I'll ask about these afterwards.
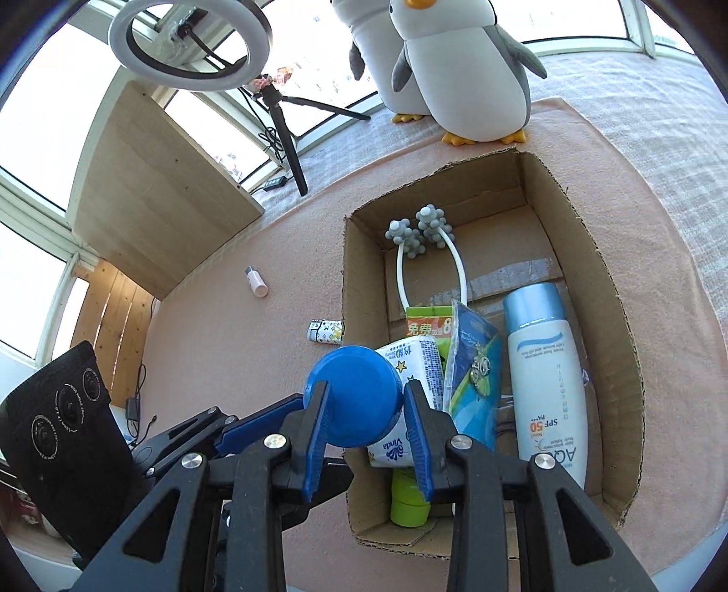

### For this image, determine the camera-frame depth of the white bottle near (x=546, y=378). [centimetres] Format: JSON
{"answer_cm": 13.7}

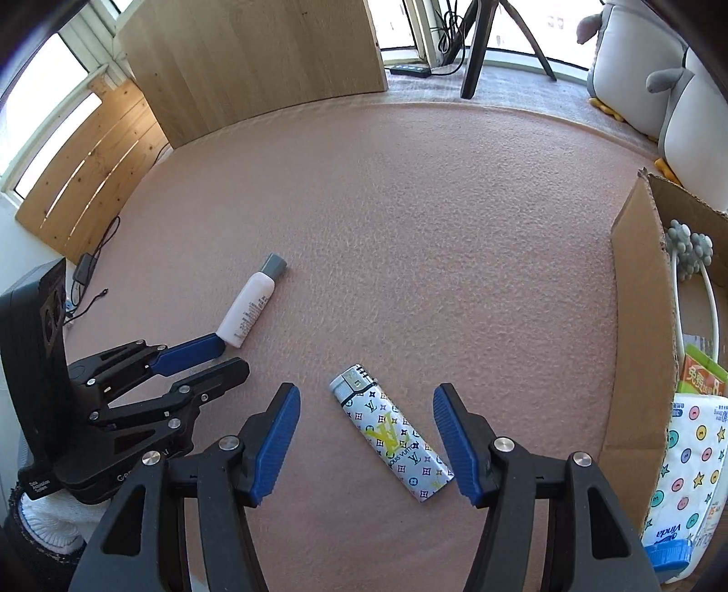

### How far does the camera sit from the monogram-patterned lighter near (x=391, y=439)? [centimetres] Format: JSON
{"answer_cm": 13.1}

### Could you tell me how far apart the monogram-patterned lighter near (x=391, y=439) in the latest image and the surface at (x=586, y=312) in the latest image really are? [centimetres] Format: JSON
{"answer_cm": 13.7}

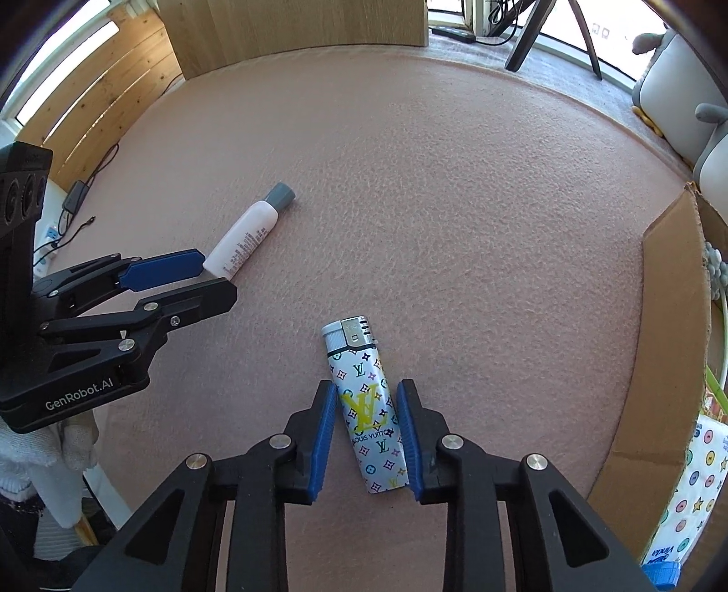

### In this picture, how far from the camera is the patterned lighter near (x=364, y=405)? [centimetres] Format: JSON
{"answer_cm": 11.7}

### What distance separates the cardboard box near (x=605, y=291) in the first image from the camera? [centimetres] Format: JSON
{"answer_cm": 11.5}

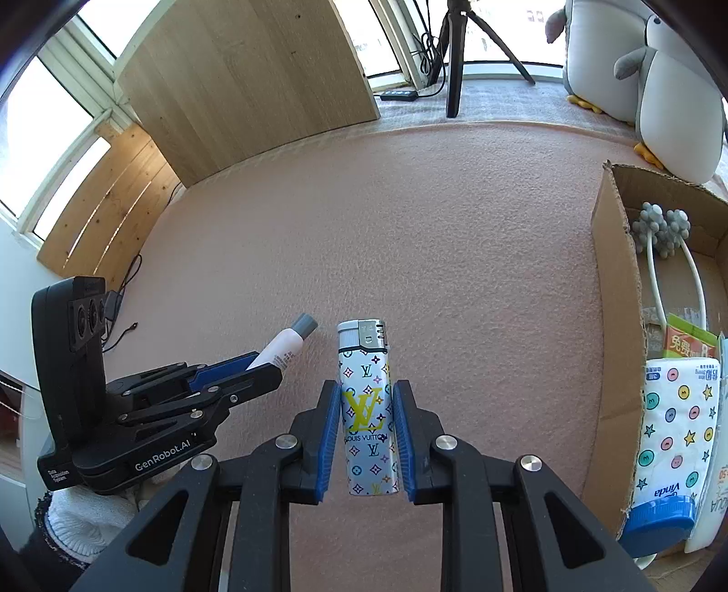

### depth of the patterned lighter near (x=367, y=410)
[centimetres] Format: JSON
{"answer_cm": 11.3}

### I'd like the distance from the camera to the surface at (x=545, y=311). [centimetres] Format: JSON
{"answer_cm": 15.8}

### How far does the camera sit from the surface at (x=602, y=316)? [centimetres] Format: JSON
{"answer_cm": 13.8}

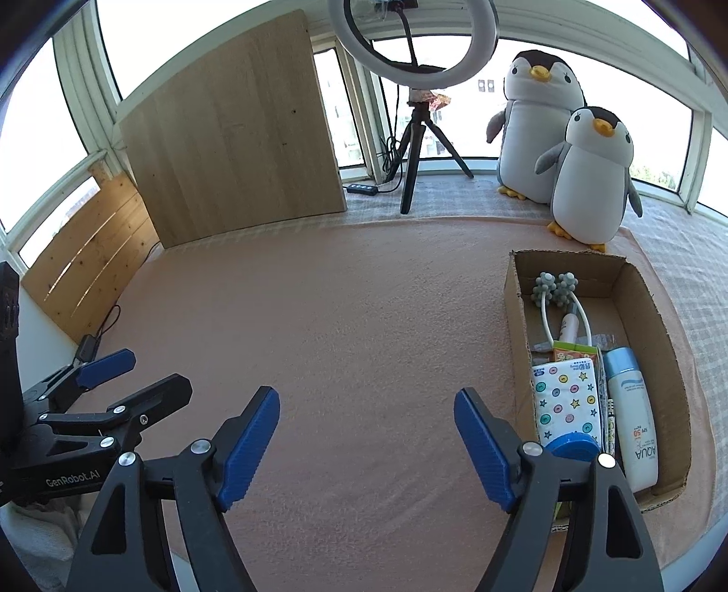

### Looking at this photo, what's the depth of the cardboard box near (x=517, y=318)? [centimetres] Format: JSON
{"answer_cm": 23.3}

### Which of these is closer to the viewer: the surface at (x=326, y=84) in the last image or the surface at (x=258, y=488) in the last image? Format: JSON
{"answer": "surface at (x=258, y=488) in the last image"}

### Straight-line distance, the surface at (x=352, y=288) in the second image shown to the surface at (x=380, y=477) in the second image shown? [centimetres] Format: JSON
{"answer_cm": 11.7}

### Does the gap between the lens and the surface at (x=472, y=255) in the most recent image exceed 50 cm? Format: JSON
{"answer": false}

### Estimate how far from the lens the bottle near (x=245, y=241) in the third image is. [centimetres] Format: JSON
{"answer_cm": 15.4}

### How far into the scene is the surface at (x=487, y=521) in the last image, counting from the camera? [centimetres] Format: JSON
{"answer_cm": 16.8}

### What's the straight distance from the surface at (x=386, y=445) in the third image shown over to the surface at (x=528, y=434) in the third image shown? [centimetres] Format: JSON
{"answer_cm": 6.9}

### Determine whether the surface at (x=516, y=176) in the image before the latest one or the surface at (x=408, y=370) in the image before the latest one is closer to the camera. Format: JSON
{"answer": "surface at (x=408, y=370) in the image before the latest one"}

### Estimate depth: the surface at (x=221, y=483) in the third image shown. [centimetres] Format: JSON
{"answer_cm": 6.2}

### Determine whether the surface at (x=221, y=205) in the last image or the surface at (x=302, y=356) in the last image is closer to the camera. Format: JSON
{"answer": "surface at (x=302, y=356) in the last image"}

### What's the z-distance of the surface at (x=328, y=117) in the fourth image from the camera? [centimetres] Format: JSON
{"answer_cm": 35.5}

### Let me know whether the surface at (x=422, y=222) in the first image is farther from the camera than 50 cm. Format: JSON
{"answer": false}

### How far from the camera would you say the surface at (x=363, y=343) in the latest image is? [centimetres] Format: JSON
{"answer_cm": 30.6}

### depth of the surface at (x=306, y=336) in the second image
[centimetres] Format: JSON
{"answer_cm": 17.8}

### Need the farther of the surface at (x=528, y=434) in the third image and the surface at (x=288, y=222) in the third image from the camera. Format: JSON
{"answer": "surface at (x=288, y=222) in the third image"}

